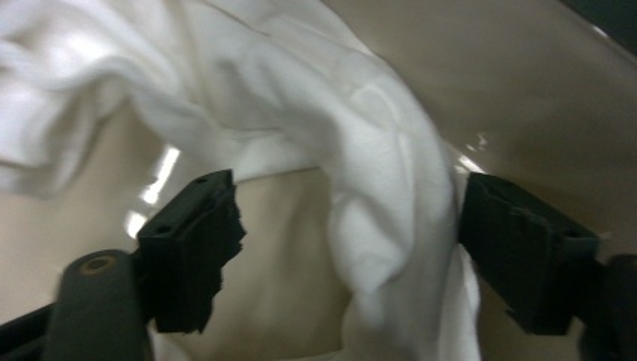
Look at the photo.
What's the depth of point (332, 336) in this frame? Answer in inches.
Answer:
5.0
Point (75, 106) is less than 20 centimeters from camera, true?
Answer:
yes
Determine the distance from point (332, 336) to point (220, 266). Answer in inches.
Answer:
2.6
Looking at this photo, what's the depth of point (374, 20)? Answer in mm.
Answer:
85
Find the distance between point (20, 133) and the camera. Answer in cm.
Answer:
8.7
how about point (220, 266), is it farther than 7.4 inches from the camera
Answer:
no
